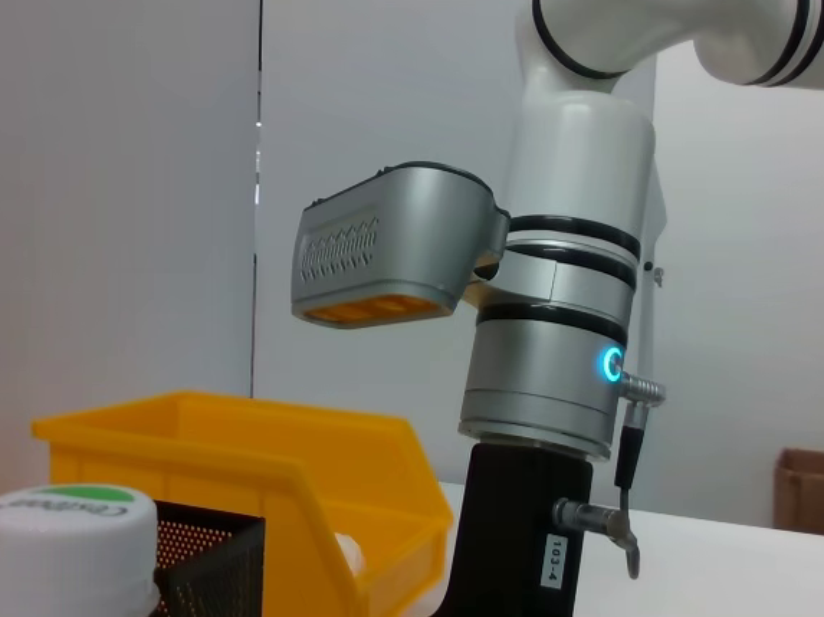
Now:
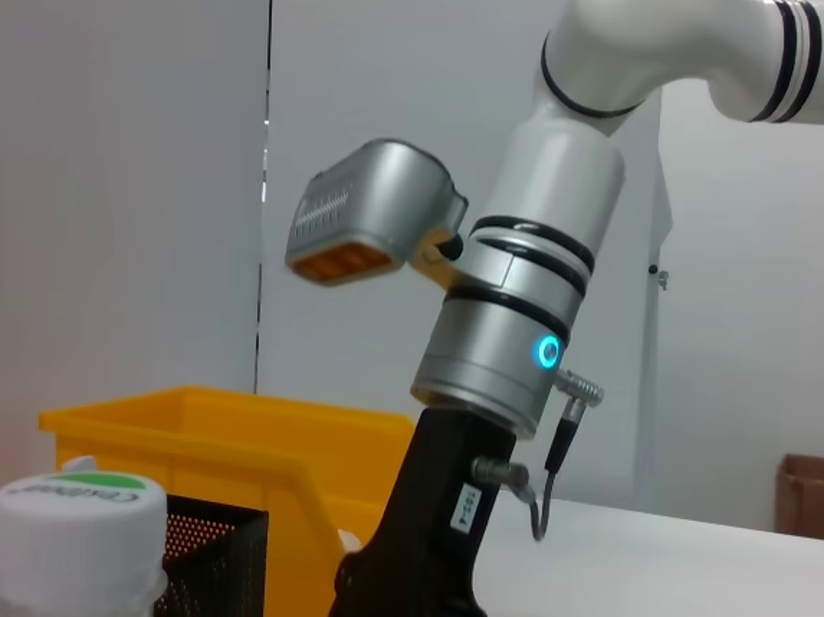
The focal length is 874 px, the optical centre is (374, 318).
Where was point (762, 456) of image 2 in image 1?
[761, 451]
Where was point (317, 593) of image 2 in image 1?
[315, 599]
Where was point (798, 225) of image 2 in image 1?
[793, 219]
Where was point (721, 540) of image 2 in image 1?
[721, 537]
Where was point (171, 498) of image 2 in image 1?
[165, 507]
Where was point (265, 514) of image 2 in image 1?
[261, 520]
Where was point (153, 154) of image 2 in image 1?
[144, 157]
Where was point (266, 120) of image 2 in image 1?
[258, 122]
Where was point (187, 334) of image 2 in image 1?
[182, 338]
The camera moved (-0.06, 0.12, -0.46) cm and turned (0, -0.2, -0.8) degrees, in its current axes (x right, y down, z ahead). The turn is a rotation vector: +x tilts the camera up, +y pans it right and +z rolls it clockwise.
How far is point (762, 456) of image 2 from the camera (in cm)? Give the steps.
Match in image 1: (761, 451)
Lens distortion: small
Without the rotation = (761, 451) rotated by (0, 0.2, 0.8) degrees = (763, 457)
Parallax in x = 763 - 762 = 1 px, too small to triangulate
Estimated depth ≈ 155.2 cm
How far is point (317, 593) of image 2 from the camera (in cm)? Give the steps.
Match in image 1: (315, 599)
Lens distortion: small
Without the rotation = (315, 599) rotated by (0, 0.2, 0.8) degrees = (314, 598)
Parallax in y = 598 - 593 = 5 px, too small to triangulate
Estimated depth ≈ 44.6 cm
